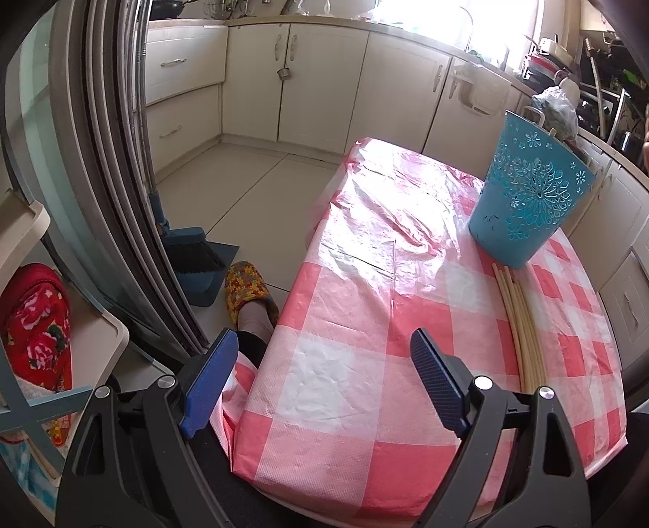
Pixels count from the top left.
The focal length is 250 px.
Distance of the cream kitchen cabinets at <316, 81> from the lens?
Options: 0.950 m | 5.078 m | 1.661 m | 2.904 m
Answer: 0.950 m
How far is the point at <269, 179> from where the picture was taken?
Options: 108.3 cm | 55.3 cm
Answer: 108.3 cm
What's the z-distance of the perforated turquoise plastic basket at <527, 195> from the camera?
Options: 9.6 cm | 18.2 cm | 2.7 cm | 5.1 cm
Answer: 18.2 cm
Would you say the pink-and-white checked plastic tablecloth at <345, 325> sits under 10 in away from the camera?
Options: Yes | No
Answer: Yes
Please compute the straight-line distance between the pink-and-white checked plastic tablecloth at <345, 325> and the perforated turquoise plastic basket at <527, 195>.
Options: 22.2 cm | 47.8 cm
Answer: 22.2 cm
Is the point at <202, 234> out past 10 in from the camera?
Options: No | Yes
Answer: Yes
